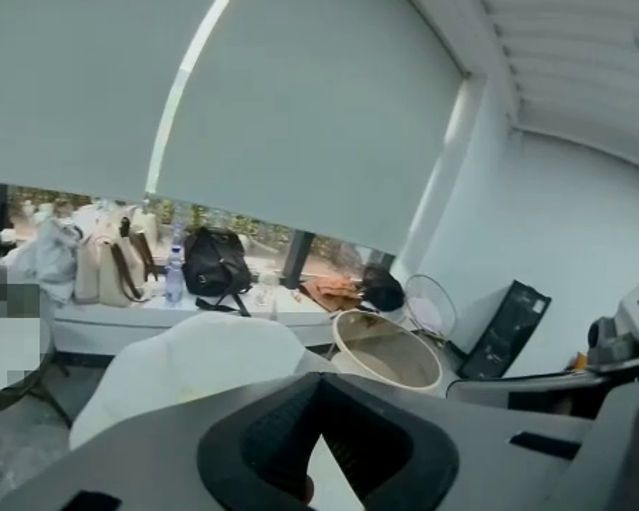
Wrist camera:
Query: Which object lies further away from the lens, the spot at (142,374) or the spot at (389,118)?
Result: The spot at (389,118).
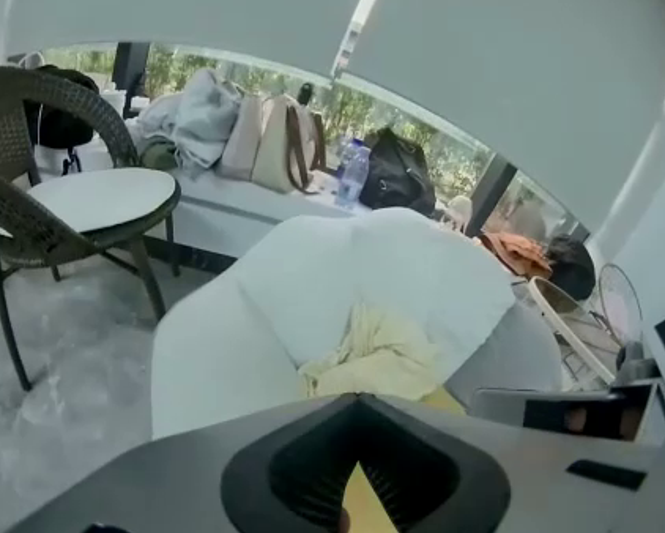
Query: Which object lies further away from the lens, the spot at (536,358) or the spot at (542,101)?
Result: The spot at (542,101).
